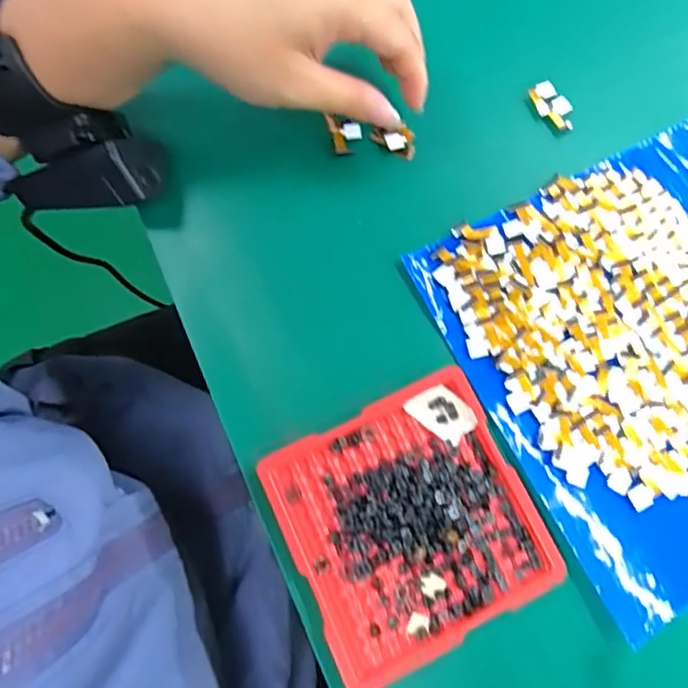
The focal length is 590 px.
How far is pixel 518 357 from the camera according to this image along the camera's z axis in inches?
10.86

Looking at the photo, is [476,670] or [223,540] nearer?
[476,670]

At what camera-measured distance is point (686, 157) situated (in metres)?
0.299

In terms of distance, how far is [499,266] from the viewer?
28.7 centimetres

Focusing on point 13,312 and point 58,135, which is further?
point 13,312

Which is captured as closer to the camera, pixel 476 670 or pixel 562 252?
pixel 476 670

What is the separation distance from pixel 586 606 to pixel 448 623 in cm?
6.0

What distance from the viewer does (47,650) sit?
8.71 inches

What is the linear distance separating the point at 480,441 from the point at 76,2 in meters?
0.250

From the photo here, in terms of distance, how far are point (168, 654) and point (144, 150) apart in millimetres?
228

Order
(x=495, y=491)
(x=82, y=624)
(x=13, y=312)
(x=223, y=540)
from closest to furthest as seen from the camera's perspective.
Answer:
1. (x=82, y=624)
2. (x=495, y=491)
3. (x=223, y=540)
4. (x=13, y=312)

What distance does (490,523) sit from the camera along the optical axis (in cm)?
26.1

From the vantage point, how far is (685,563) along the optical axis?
0.253 metres

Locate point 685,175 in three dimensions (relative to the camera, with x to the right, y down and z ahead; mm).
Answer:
(186, -91, 297)

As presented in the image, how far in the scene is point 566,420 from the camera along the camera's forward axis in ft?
0.879

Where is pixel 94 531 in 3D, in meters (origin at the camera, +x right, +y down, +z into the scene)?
(-0.097, 0.073, 0.255)

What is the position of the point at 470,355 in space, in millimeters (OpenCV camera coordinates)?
(62, 5, 279)

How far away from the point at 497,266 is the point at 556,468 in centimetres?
10.0

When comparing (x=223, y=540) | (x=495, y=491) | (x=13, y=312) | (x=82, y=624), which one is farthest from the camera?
(x=13, y=312)

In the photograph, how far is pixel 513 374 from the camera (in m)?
0.274

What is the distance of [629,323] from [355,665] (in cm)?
19.4

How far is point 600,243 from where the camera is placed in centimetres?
28.8

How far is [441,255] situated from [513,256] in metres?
0.036
